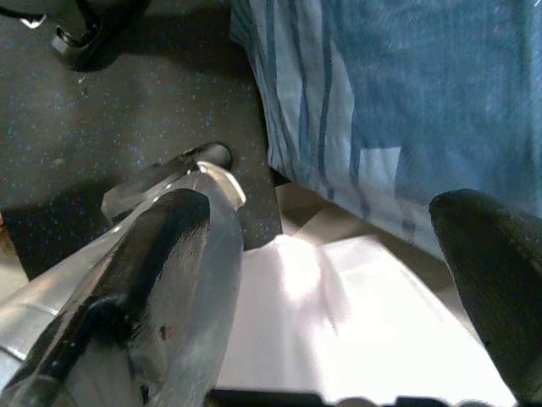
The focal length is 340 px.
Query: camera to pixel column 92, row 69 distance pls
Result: 541 mm.
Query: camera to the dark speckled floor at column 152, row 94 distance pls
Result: 559 mm.
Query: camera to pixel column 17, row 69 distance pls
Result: 531 mm.
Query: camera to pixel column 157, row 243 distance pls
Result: 68 mm.
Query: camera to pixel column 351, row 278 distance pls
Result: 285 mm.
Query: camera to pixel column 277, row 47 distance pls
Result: 316 mm.
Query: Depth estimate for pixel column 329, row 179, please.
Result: 323 mm.
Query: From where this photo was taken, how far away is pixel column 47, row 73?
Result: 536 mm.
